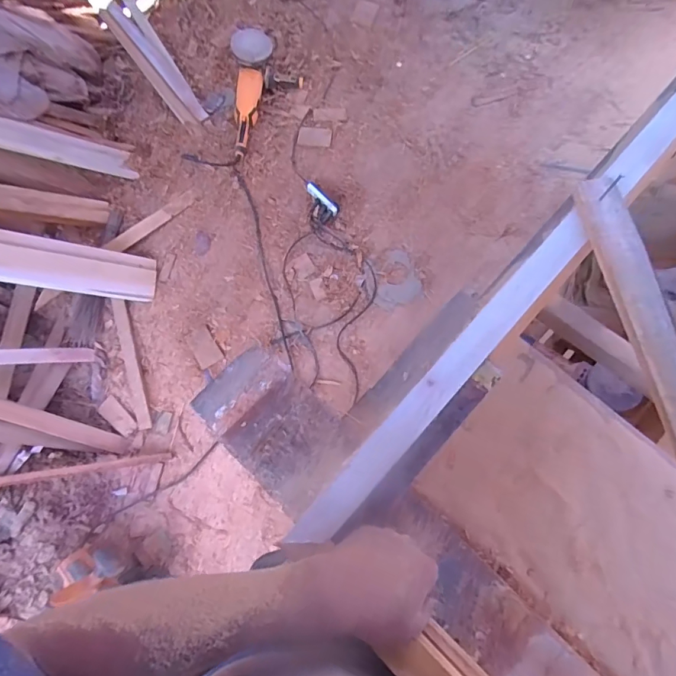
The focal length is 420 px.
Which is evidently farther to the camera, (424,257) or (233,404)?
(424,257)

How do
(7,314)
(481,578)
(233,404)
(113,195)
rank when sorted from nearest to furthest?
(481,578), (233,404), (7,314), (113,195)

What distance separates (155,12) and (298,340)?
66.47 inches

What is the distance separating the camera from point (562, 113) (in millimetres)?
1635

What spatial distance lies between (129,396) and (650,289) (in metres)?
1.402

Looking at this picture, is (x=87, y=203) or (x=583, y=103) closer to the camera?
(x=87, y=203)

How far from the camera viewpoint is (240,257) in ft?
4.894

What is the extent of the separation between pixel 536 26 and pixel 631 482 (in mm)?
2028

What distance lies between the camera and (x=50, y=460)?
1.278m

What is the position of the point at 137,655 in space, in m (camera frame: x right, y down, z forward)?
(-0.134, 0.213, 0.284)

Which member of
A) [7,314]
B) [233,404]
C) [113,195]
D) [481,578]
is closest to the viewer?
[481,578]

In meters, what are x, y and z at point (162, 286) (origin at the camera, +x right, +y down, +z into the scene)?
(-0.596, -0.176, 1.441)

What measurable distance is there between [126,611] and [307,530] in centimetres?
15.6

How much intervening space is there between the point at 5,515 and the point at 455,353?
137.4 centimetres

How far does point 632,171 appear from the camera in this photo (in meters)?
0.498

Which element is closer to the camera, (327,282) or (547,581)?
(547,581)

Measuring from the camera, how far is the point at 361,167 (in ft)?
5.285

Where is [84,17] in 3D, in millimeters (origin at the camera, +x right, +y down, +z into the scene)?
(-1113, -1406, 1860)

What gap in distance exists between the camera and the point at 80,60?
5.730 feet

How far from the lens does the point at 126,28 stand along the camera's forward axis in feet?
6.106

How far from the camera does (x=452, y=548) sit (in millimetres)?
463

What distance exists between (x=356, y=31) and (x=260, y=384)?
1911mm

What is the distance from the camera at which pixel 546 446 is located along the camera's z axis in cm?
50.7
